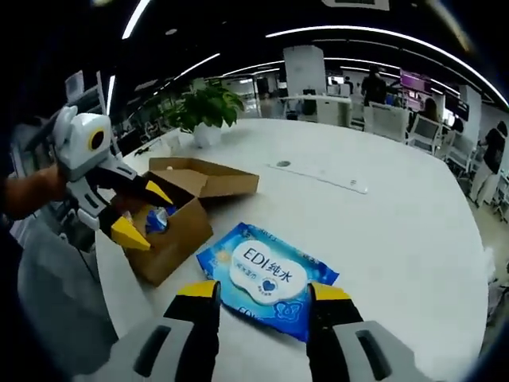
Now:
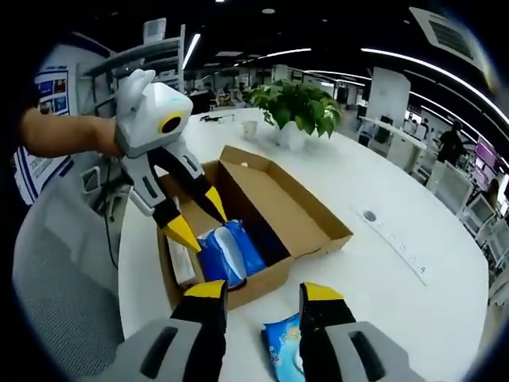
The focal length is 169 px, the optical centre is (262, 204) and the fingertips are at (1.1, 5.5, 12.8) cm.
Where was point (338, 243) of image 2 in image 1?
[248, 187]
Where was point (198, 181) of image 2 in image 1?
[136, 180]
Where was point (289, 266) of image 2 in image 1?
[207, 216]
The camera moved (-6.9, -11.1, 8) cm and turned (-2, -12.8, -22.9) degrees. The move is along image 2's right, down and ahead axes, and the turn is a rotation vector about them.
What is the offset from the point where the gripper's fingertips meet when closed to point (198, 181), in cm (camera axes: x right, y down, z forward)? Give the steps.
In image 1: (136, 180)
Lens distortion: too large to triangulate
Depth by eye ≈ 19.4 cm
Right of the camera ≈ -7.8 cm
Down from the camera ≈ -2.9 cm
Offset = (right, down, depth) − fingertips = (-7.8, -2.9, 19.4) − (1.1, 5.5, 12.8) = (-8.9, -8.4, 6.6) cm
Is that point where the fingertips would close? no
